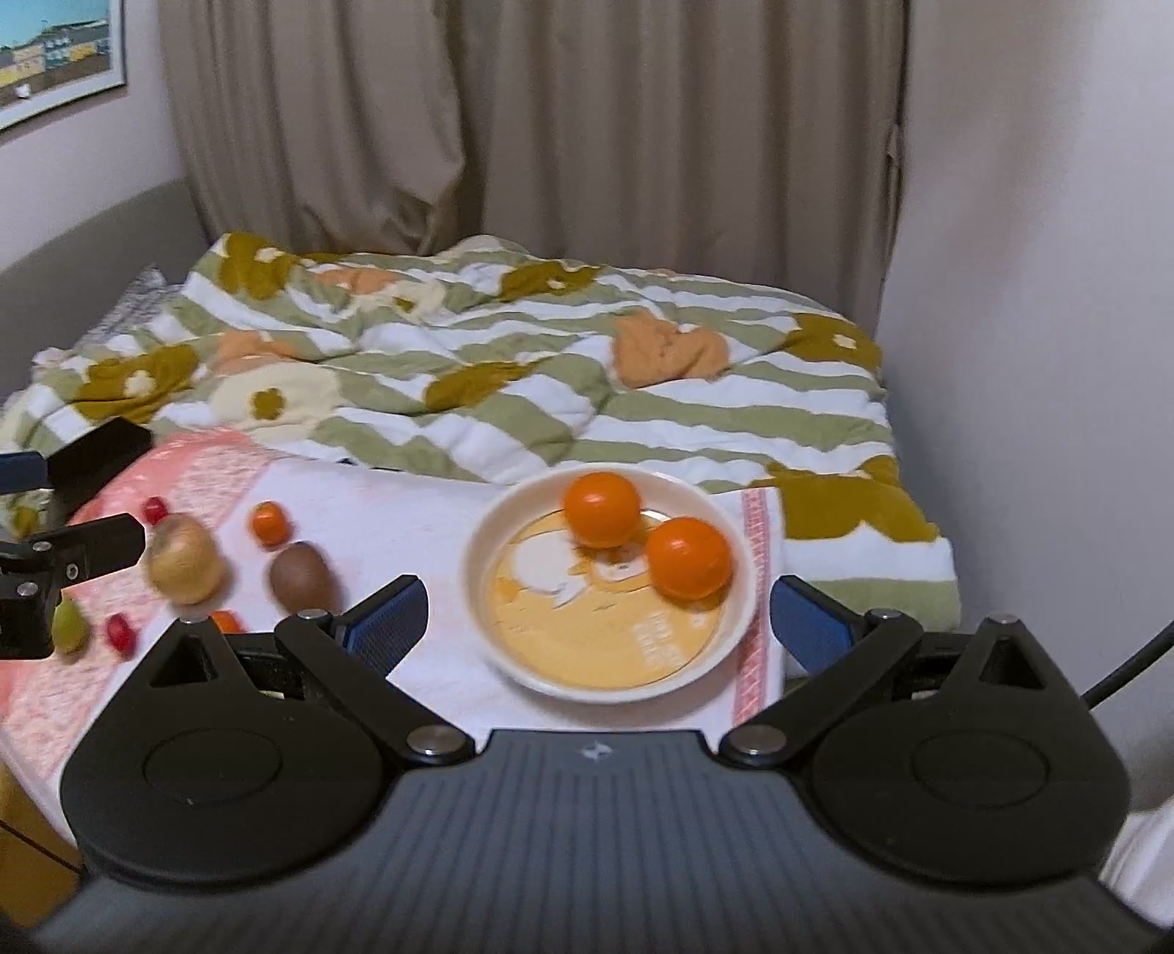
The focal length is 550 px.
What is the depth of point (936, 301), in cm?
90.0
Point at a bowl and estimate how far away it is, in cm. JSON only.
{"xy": [577, 624], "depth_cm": 35.1}
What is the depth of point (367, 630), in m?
0.099
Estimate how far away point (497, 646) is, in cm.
31.7
